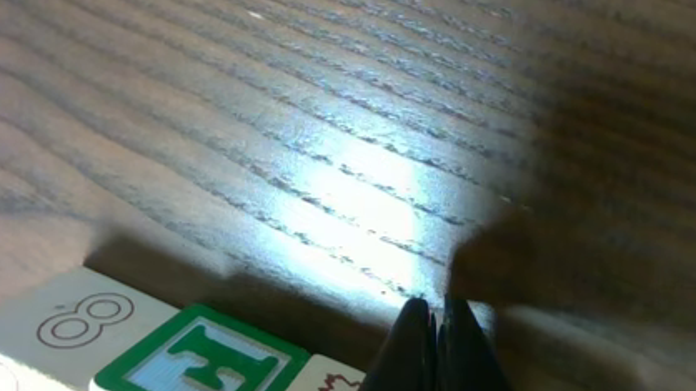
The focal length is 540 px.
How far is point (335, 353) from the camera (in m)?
0.114
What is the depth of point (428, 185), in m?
0.102
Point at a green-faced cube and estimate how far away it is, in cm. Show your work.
Position in the image: (188, 390)
Edge pixels: (96, 377), (297, 373)
Apparent size = √((297 - 96)² + (377 - 373)²) = 201 px
Actual size ≈ 3.5 cm
Distance = focal length · actual size / apparent size = 540 · 3.5 / 201 = 9.4 cm
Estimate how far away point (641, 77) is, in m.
0.090
